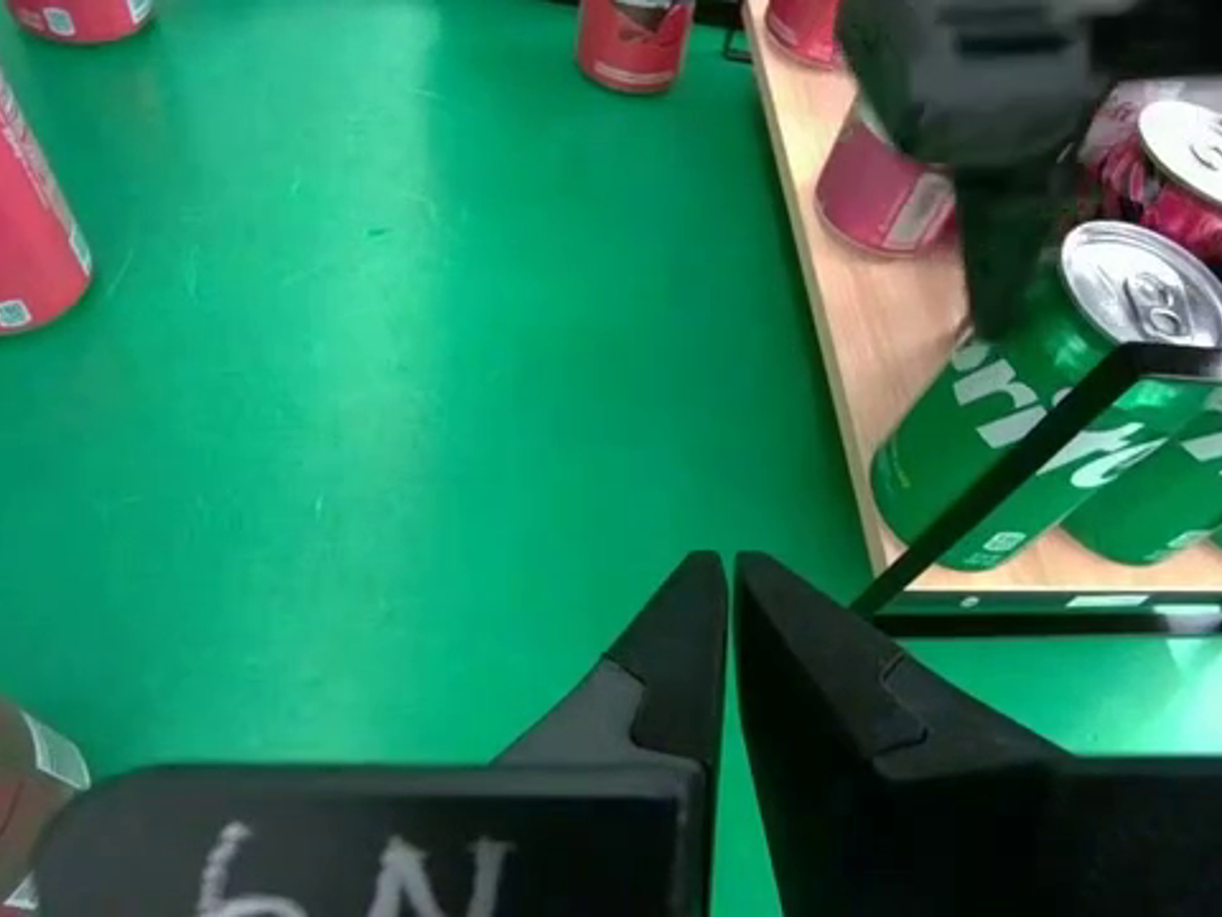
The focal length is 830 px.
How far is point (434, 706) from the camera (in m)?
0.288
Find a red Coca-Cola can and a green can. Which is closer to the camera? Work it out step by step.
Red Coca-Cola can: pixel (887, 199), depth ≈ 36.5 cm
Green can: pixel (1118, 291), depth ≈ 22.1 cm
Compare the depths: 22.1 < 36.5
Closer to the camera: green can
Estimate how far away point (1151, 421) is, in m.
0.220
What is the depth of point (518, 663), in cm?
30.2
